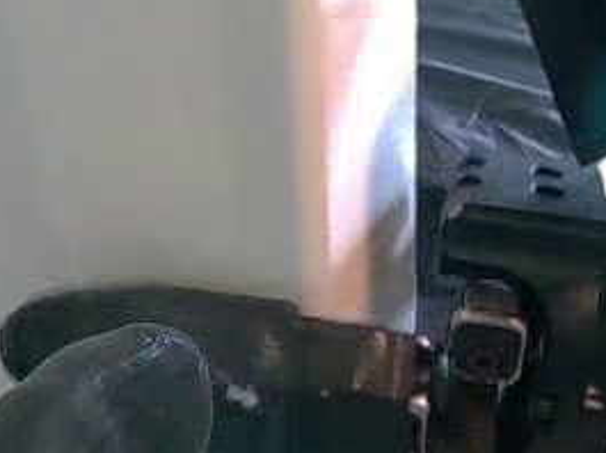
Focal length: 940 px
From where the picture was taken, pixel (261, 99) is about 15.0 cm away.
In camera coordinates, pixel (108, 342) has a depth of 9.5 cm.
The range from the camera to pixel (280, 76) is 14.7 cm.
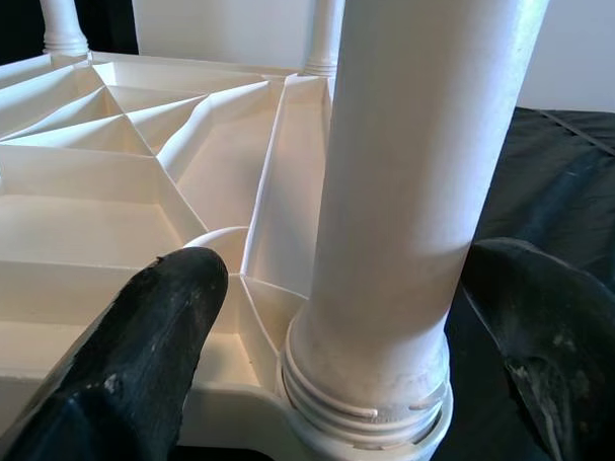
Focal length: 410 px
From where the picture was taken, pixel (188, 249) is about 8.9 cm away.
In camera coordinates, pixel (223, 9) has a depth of 52.8 cm.
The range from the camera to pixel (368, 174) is 7.9 cm.
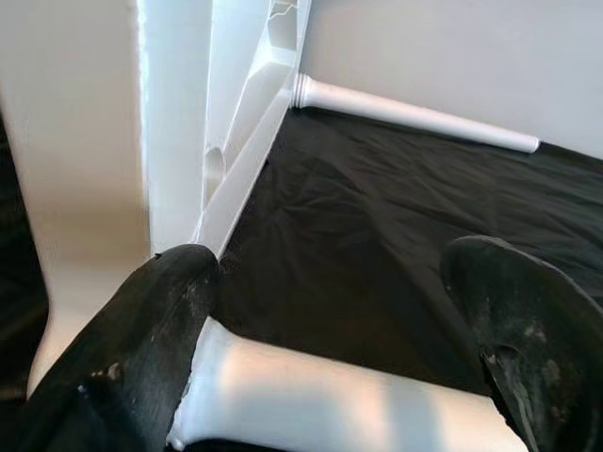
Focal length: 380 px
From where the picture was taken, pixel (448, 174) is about 49.9 cm away.
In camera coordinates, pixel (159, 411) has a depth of 6.8 cm.
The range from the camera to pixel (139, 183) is 9.9 cm.
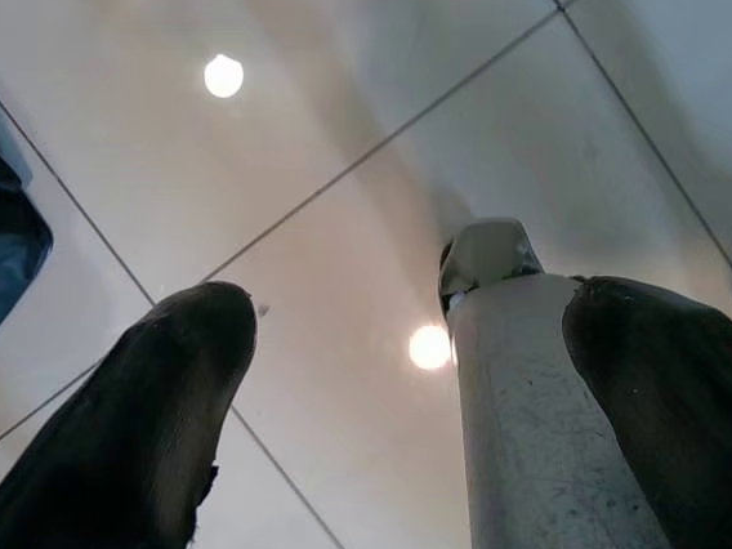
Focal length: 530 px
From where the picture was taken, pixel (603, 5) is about 55.5 cm away.
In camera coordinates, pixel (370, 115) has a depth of 57.7 cm.
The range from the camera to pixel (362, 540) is 67.1 cm.
